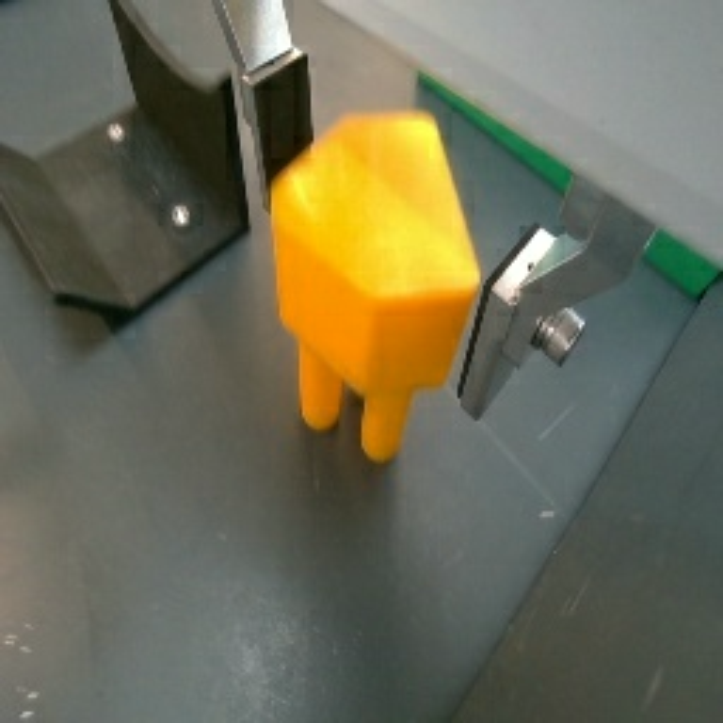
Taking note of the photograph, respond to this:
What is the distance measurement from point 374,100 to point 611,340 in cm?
20.8

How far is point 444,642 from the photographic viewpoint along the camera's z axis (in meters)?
0.178

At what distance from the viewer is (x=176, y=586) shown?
0.181 m

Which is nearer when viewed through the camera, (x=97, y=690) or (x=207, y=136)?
(x=97, y=690)

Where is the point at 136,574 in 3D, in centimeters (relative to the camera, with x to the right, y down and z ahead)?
(-9.0, 6.6, 18.1)

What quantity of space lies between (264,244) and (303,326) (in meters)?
0.126

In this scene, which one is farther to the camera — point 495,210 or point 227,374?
point 495,210

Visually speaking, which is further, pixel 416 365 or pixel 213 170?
pixel 213 170

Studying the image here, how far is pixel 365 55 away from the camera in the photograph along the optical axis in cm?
35.7

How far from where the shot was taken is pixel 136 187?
0.266m

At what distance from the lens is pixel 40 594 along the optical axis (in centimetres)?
17.6

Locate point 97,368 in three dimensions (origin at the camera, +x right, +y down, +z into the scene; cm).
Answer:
(-12.9, 0.3, 22.0)

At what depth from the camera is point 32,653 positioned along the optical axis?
0.167 metres

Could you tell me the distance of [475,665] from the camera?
175mm

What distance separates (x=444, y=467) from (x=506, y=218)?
143mm

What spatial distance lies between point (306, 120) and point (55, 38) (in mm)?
307

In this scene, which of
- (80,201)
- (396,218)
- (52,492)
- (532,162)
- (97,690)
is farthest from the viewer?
(532,162)

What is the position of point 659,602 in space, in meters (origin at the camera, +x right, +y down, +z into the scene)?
(0.106, 0.063, 0.151)

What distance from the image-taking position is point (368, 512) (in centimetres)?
19.9

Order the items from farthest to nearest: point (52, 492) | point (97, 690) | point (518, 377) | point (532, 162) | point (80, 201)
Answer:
point (532, 162) → point (80, 201) → point (518, 377) → point (52, 492) → point (97, 690)

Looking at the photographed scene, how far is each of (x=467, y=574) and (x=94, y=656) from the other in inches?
5.96

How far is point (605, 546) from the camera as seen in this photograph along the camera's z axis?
17.6cm
